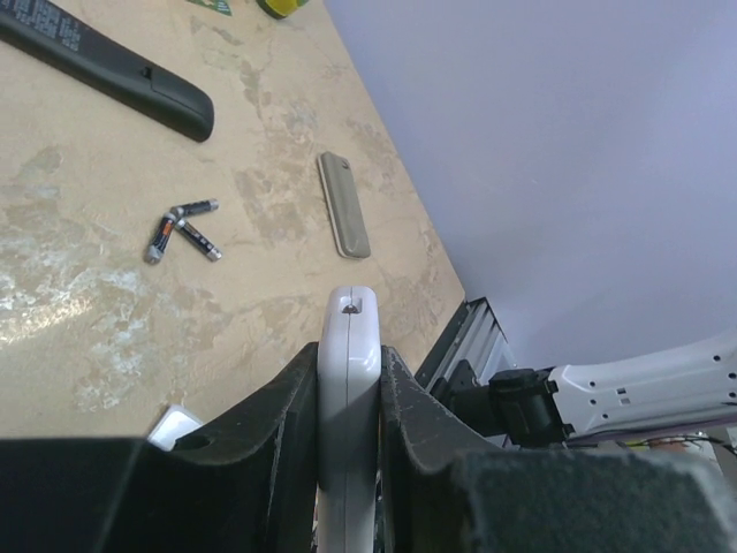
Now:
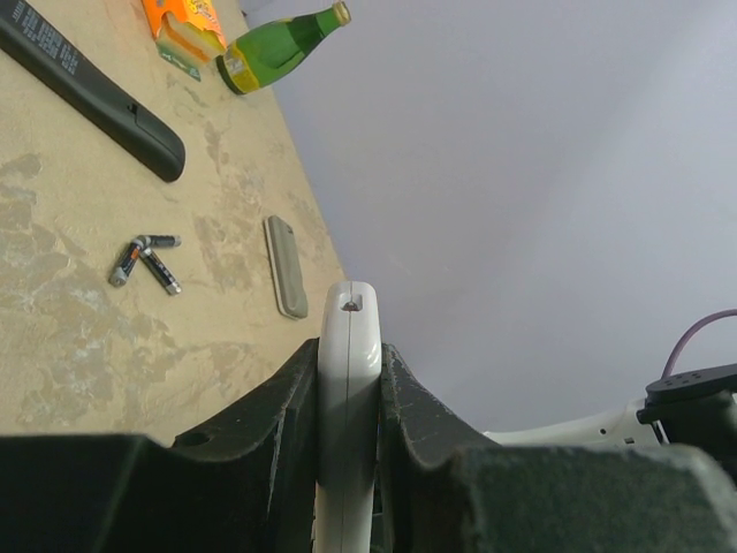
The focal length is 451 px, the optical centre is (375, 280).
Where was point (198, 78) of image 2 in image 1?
[228, 12]
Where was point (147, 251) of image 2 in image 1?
[181, 223]
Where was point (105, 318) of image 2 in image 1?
[144, 297]
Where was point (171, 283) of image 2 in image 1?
[210, 251]
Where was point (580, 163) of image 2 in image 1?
[711, 24]
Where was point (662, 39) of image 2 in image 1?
out of view
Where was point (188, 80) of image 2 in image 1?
[216, 17]
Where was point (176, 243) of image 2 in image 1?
[213, 207]
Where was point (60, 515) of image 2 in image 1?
on the gripper
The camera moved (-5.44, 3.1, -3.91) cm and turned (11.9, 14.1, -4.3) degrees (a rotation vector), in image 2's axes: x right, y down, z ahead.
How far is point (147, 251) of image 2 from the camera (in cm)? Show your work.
Match in image 1: (181, 223)
Lens distortion: small
Without the rotation = (181, 223) rotated by (-11.9, -14.1, 4.3) degrees = (35, 295)
Parallax in x = 35 - 147 = -112 px
Pixels from centre = 35 - 375 = -340 px
Depth = (focal length * move right - pixels from centre * move ahead) / parallax = (451 * (-5.44) - (-340) * (-3.91)) / (-112) = (-2453.44 - 1329.4) / (-112) = -3782.84 / (-112) = 33.8 cm
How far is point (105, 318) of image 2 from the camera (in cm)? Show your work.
Match in image 1: (144, 297)
Lens distortion: small
Without the rotation = (144, 297) rotated by (-11.9, -14.1, 4.3) degrees = (-35, 379)
Parallax in x = -35 - 105 = -140 px
Pixels from centre = -35 - 375 = -410 px
Depth = (focal length * move right - pixels from centre * move ahead) / parallax = (451 * (-5.44) - (-410) * (-3.91)) / (-140) = (-2453.44 - 1603.1) / (-140) = -4056.54 / (-140) = 29.0 cm
